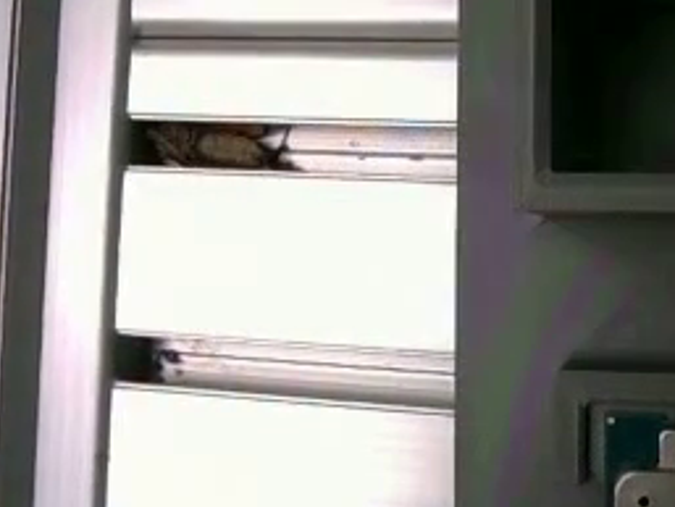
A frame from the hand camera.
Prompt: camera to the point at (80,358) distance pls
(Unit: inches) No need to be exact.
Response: 7 inches

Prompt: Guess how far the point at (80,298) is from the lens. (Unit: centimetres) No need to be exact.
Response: 18 centimetres

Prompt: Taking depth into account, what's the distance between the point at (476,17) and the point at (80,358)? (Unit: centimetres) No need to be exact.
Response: 9 centimetres

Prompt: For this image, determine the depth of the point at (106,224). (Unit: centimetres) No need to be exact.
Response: 18 centimetres

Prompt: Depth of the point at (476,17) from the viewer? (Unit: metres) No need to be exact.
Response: 0.15 metres

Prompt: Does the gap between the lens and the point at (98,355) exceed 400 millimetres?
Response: nope

